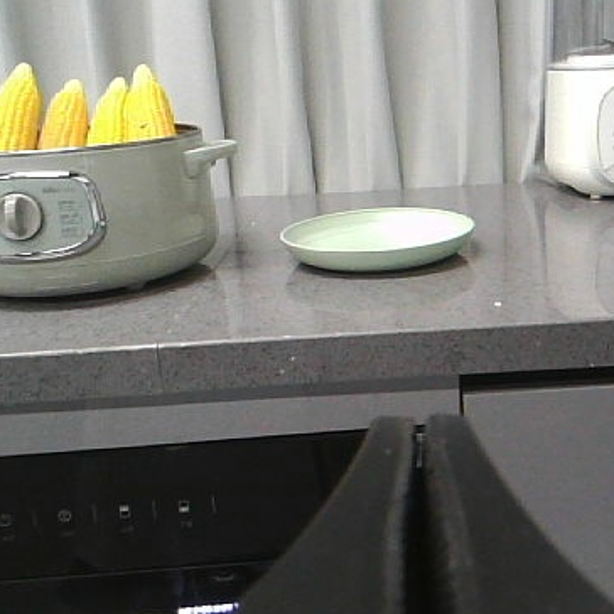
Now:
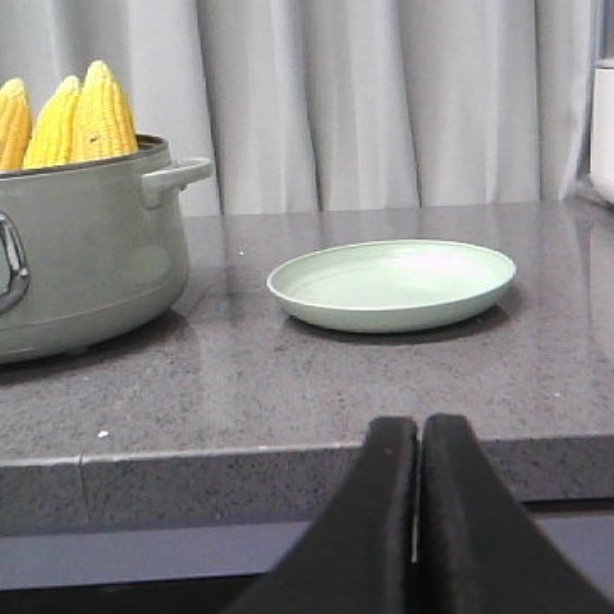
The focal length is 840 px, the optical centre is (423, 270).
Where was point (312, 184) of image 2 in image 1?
[310, 170]
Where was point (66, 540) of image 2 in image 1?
[144, 408]
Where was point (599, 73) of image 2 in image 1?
[550, 74]
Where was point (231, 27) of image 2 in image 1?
[240, 36]
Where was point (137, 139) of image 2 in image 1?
[175, 126]
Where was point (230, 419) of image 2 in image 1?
[261, 322]
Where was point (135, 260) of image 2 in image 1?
[181, 216]
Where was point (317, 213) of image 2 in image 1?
[314, 195]
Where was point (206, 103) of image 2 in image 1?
[219, 101]
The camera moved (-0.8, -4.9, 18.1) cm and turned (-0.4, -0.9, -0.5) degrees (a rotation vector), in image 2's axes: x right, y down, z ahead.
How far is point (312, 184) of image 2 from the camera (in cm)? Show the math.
Match in image 1: (310, 170)
Lens distortion: small
Without the rotation = (310, 170) rotated by (0.4, 0.9, 0.5) degrees = (324, 163)
Shift in y = 163 - 184 = -21 px
Pixels from centre = 163 - 270 = -107 px
Depth = (focal length · move down - pixels from centre · move ahead) / shift = (840 · (-4.9) - (-107) · 18.1) / (-21) = (-4116 - (-1936.7)) / (-21) = -2179.3 / (-21) = 103.8 cm
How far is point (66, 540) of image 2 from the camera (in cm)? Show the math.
Match in image 1: (144, 408)
Lens distortion: small
Without the rotation = (144, 408) rotated by (0.4, 0.9, 0.5) degrees = (158, 399)
Shift in y = 399 - 540 = -141 px
Pixels from centre = 399 - 270 = 129 px
Depth = (focal length · move down - pixels from centre · move ahead) / shift = (840 · (-4.9) - 129 · 18.1) / (-141) = (-4116 - 2334.9) / (-141) = -6450.9 / (-141) = 45.8 cm
